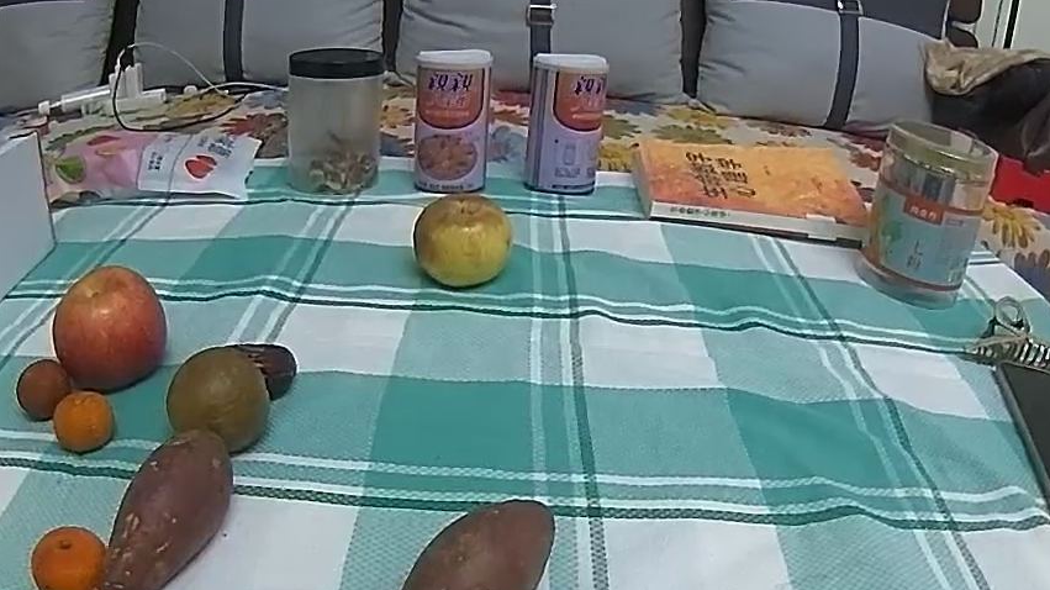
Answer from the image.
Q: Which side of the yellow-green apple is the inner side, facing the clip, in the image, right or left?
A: right
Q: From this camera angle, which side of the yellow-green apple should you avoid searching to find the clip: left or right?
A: left
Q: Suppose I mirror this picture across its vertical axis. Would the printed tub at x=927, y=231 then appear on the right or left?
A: left
